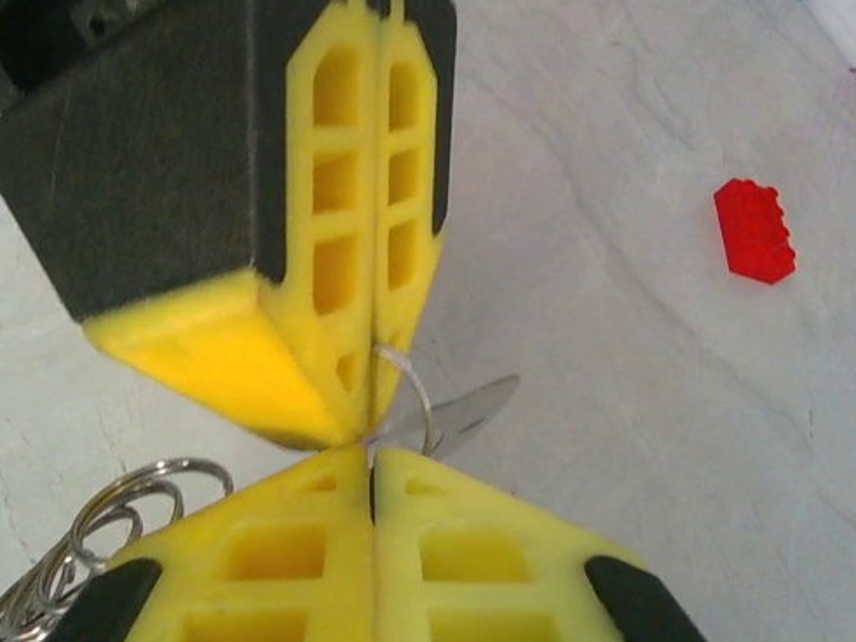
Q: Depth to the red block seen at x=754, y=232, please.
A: 417mm
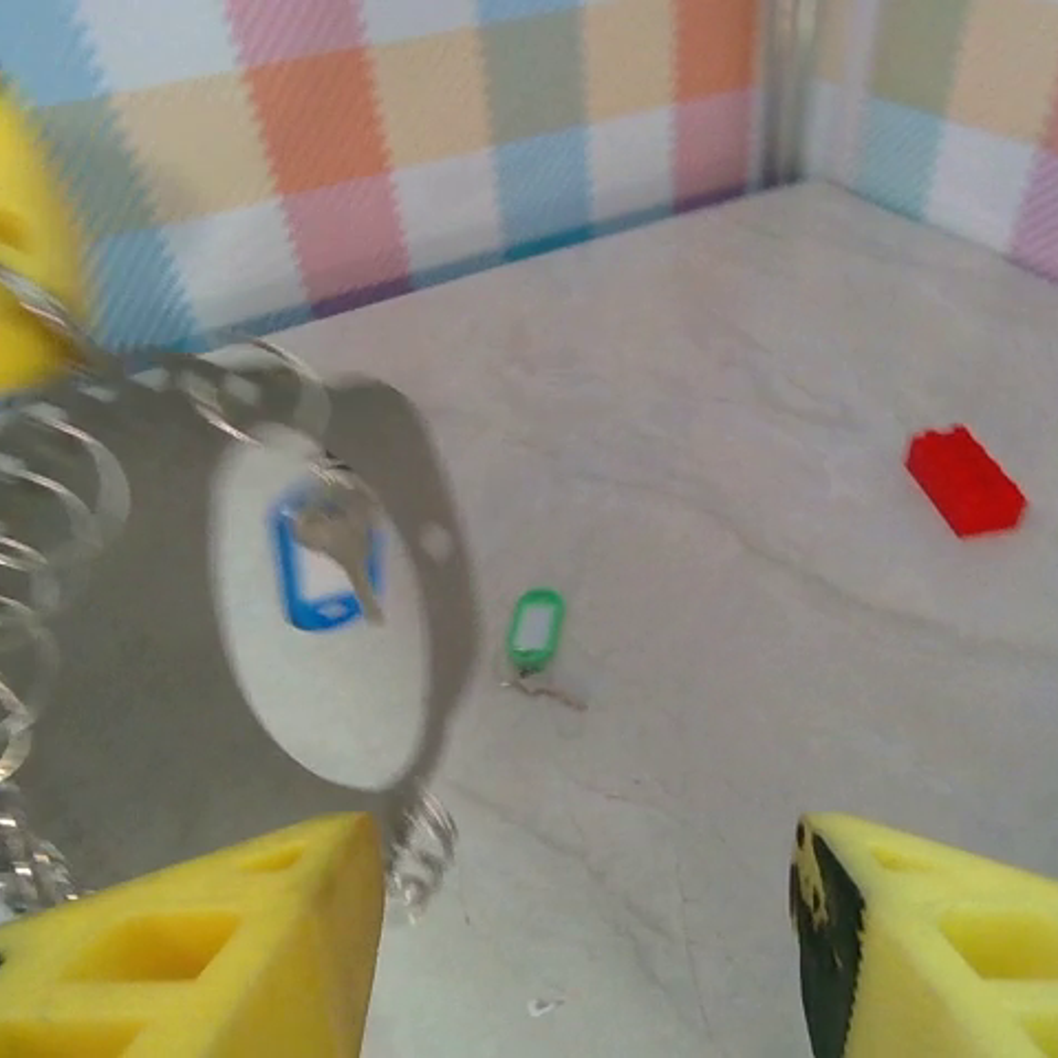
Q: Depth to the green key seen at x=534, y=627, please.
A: 397mm
